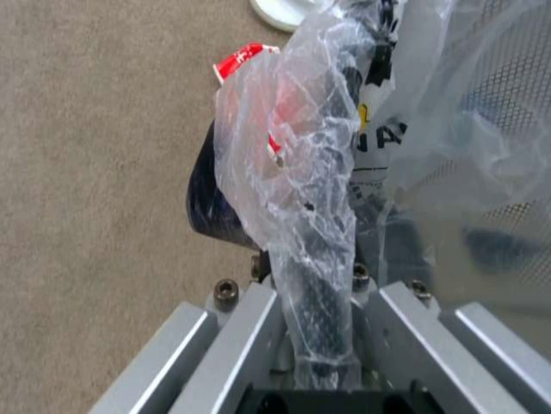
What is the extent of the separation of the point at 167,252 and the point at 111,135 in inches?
6.92

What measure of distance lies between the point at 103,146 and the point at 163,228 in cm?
14.2

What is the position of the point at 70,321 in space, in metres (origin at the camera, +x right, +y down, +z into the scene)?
(-0.288, 0.118, 0.387)

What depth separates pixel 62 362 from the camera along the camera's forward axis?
1.222ft

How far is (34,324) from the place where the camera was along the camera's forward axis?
0.37m

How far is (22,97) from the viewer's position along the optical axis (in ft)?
1.44

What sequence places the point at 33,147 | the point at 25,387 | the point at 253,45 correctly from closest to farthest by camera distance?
the point at 25,387
the point at 33,147
the point at 253,45

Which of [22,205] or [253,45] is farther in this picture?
[253,45]

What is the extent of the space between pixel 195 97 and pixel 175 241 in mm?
199

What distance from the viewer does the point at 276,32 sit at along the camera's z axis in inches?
22.15

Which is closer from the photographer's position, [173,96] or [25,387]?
[25,387]

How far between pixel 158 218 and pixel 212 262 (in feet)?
0.33

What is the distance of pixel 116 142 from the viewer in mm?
457

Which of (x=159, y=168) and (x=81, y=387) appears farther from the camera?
(x=159, y=168)

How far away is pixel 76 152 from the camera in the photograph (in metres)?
0.44

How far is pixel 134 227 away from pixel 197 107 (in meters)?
0.19

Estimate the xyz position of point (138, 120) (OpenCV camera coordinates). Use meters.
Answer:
(-0.234, -0.112, 0.473)

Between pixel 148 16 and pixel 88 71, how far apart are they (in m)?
0.13

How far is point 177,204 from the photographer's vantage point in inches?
17.96

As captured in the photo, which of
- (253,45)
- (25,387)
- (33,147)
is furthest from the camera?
(253,45)

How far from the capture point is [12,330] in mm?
357

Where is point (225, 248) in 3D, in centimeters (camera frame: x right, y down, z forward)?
(-8.3, 4.9, 45.6)

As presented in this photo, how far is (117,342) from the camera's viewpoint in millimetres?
398
